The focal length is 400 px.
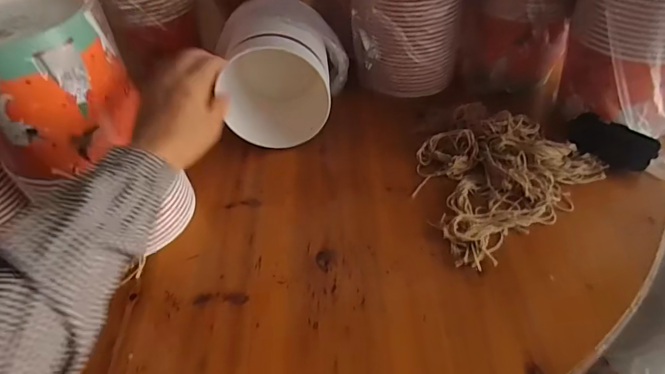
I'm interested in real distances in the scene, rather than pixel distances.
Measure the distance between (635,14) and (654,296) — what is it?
0.591m

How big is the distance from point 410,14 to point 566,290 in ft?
1.423

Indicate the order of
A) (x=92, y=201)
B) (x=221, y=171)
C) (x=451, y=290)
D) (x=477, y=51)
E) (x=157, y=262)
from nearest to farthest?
1. (x=92, y=201)
2. (x=451, y=290)
3. (x=157, y=262)
4. (x=221, y=171)
5. (x=477, y=51)

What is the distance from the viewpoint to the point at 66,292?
0.812ft

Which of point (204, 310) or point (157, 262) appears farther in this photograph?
point (157, 262)

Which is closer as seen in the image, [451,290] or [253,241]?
[451,290]

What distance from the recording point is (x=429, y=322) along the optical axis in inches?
16.34

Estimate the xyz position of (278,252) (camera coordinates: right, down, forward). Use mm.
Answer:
(-68, 82, 499)

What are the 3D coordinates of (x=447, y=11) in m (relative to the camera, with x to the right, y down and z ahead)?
(0.175, -0.268, 0.609)

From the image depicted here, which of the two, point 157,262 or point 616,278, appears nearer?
point 616,278

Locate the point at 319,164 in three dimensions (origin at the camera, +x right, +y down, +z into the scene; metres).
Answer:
(-0.020, -0.035, 0.617)

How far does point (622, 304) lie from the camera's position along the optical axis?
41.2cm

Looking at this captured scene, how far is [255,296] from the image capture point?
46.0 centimetres

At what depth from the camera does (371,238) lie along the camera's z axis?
1.655 feet

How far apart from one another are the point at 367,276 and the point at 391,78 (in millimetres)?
361

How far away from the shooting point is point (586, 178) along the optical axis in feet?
1.758

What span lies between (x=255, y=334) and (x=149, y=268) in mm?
169

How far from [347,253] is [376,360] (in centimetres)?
13.5

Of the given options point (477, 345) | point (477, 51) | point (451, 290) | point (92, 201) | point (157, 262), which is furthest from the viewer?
point (477, 51)

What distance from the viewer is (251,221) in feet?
1.774

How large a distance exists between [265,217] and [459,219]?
0.253 m

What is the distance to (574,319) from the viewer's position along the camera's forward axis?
405 mm

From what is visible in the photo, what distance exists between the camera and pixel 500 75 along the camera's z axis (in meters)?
0.651
